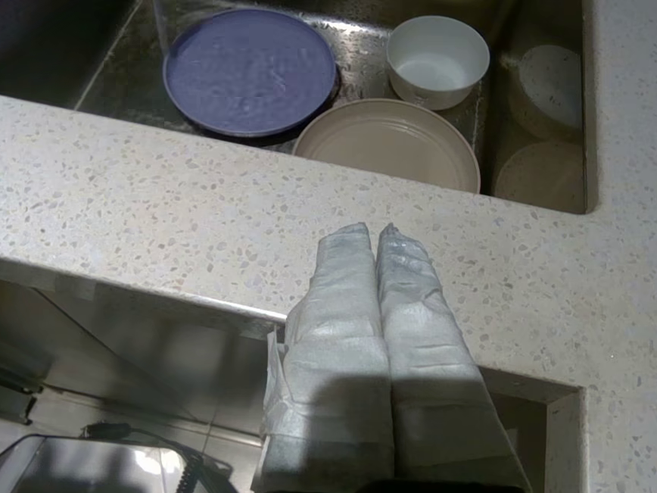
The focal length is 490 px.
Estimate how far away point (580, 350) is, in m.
0.229
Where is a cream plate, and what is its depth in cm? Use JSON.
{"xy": [387, 144], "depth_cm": 54.3}
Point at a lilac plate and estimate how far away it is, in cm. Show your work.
Position in the image: (250, 71)
Endpoints: (166, 92), (333, 54)
Size in the image = √((333 - 166)² + (92 - 54)²) = 171 px
Physical size ≈ 20.2 cm
Depth = focal length × physical size / size in the image = 490 × 20.2 / 171 = 57.9 cm
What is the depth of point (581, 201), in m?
0.283
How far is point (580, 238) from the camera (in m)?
0.256
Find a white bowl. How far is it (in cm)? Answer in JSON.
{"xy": [437, 60], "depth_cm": 59.9}
